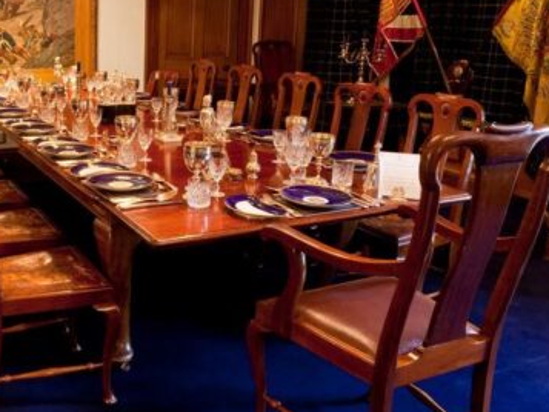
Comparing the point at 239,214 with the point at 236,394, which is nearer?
the point at 239,214

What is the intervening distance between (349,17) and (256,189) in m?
4.38

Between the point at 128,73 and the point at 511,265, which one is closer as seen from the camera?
the point at 511,265

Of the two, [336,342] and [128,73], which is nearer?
[336,342]

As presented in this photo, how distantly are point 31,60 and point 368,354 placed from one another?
14.8 ft

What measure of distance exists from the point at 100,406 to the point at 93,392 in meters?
0.09

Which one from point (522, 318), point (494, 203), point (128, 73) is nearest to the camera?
point (494, 203)

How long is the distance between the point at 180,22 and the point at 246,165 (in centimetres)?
382

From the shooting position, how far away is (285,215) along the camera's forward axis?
1972mm

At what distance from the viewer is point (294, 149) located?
2.40 metres

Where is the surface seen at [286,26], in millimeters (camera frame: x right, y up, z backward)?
(102, 1781, -6284)

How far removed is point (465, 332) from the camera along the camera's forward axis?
1836 millimetres

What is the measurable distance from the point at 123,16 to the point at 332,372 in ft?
13.5

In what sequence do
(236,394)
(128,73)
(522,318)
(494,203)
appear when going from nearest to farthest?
(494,203) → (236,394) → (522,318) → (128,73)

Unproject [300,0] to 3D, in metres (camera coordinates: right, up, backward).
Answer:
(0.24, 2.03, -6.26)

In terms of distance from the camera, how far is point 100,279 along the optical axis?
6.99 feet

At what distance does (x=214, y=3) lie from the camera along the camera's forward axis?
598cm

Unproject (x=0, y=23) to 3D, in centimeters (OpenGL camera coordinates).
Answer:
(-231, 155, -495)

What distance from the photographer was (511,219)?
4816mm

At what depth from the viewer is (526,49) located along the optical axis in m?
4.49

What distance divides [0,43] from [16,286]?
373 centimetres

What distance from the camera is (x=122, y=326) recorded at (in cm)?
233

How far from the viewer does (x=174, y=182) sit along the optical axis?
7.32ft
